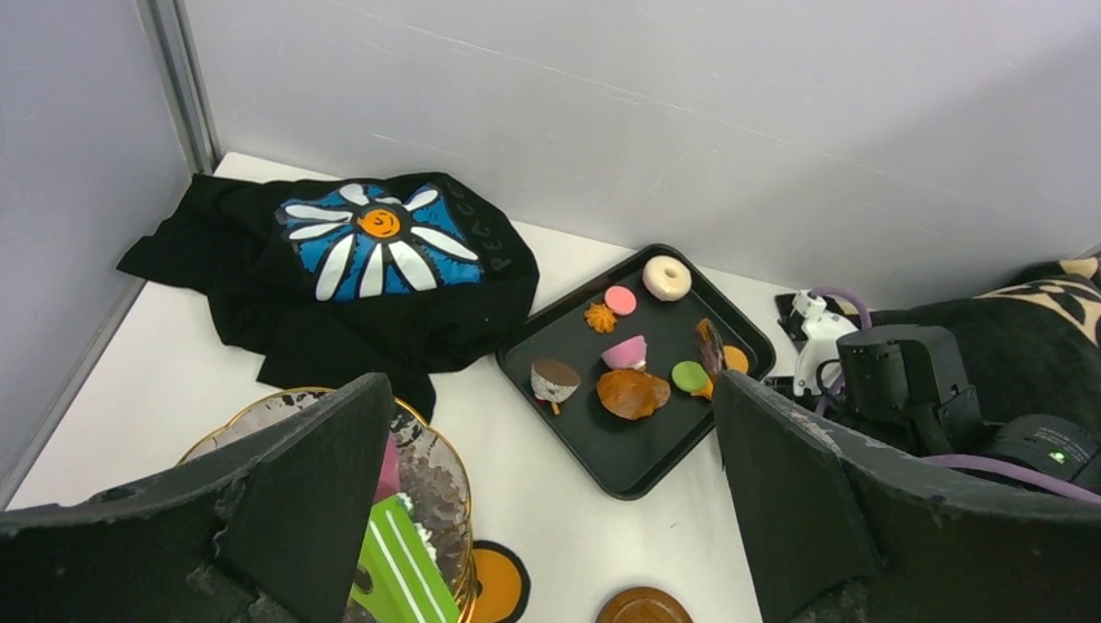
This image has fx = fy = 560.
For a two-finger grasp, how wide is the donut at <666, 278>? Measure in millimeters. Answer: 68 mm or so.
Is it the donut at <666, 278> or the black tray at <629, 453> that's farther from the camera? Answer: Probably the donut.
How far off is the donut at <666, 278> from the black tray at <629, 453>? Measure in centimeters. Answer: Approximately 25.1 cm.
